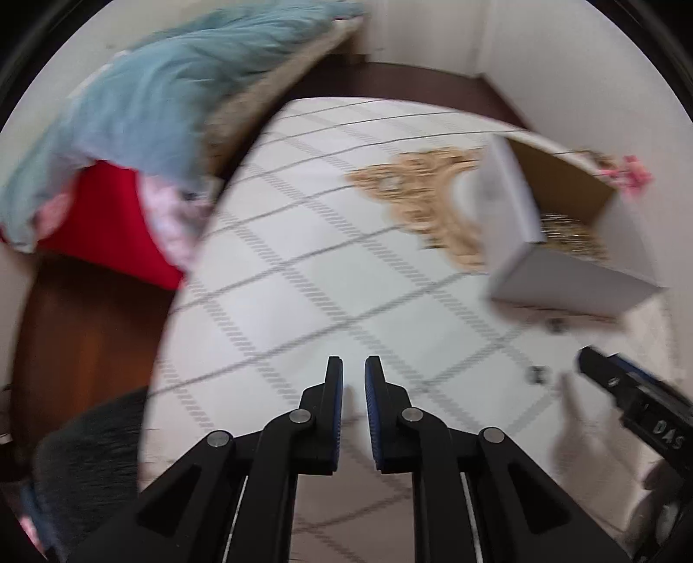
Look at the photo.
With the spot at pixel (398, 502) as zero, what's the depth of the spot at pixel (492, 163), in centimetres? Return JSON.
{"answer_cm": 4}
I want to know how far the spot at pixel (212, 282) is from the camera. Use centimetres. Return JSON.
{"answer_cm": 19}
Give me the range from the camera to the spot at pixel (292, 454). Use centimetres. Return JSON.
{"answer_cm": 6}
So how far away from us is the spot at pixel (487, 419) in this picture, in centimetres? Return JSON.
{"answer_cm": 14}
